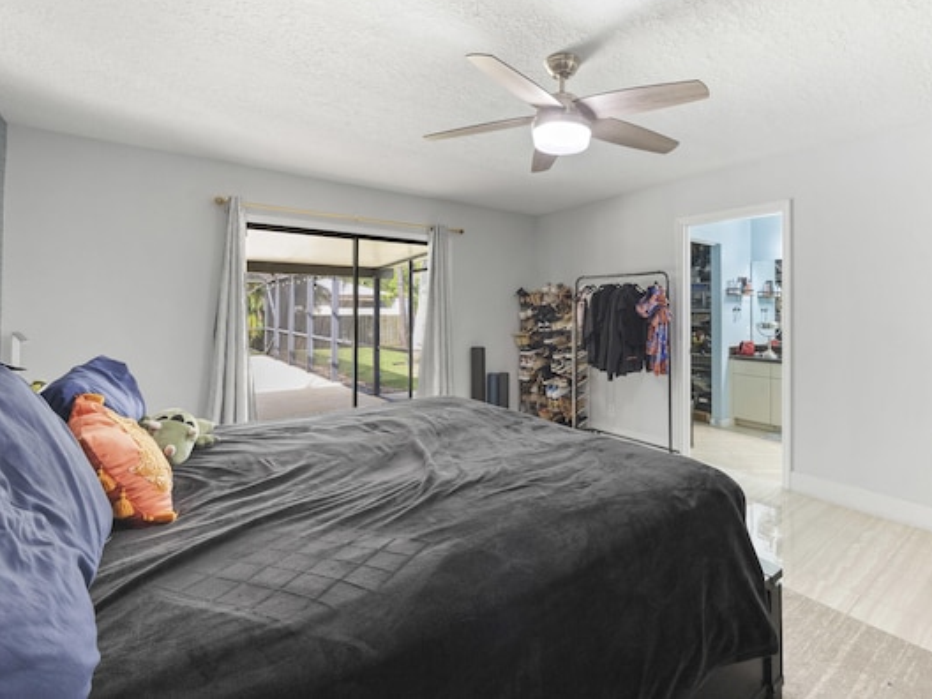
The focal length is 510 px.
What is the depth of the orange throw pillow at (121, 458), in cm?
134.4
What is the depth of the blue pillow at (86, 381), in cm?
175.6
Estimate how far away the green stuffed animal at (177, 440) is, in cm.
179.1
